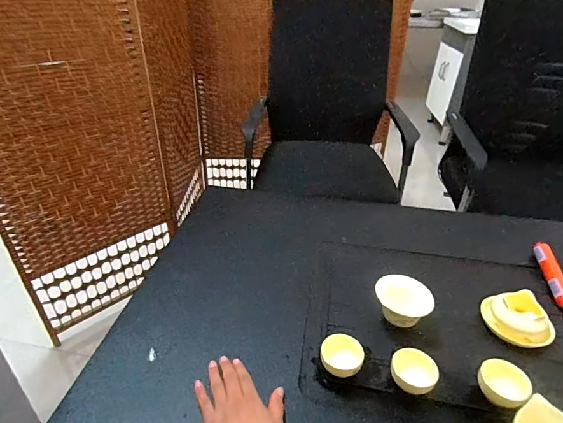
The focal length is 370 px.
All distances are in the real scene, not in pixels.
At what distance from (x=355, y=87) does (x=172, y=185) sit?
93.0 centimetres

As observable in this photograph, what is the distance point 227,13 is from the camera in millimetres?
1434

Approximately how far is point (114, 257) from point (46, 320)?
280 mm

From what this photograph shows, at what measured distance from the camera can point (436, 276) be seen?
79.3 cm

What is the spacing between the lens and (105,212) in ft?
3.727

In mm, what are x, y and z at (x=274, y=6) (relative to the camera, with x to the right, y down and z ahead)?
(-30, -810, 1456)

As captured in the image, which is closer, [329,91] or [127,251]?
[127,251]

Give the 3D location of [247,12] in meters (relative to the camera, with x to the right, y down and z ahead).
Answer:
(-0.135, -0.782, 1.440)

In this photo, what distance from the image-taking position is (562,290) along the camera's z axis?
0.698m

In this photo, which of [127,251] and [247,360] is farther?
[127,251]

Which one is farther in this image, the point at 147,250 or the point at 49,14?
the point at 147,250

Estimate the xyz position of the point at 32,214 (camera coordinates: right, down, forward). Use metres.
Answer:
(-0.686, 0.008, 0.969)

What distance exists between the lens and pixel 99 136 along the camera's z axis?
3.368 ft

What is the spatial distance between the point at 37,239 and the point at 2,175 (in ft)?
0.688

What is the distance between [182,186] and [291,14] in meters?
0.818

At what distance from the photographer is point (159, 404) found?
497 millimetres

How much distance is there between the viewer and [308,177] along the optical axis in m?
1.339

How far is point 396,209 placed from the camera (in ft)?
3.209

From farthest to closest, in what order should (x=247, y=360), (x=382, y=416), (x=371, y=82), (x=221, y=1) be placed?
1. (x=371, y=82)
2. (x=221, y=1)
3. (x=247, y=360)
4. (x=382, y=416)

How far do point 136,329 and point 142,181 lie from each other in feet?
2.275

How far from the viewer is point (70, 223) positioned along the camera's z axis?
1.060 metres

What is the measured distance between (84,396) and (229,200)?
67.0 centimetres

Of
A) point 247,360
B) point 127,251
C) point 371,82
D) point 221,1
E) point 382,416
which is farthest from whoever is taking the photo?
point 371,82
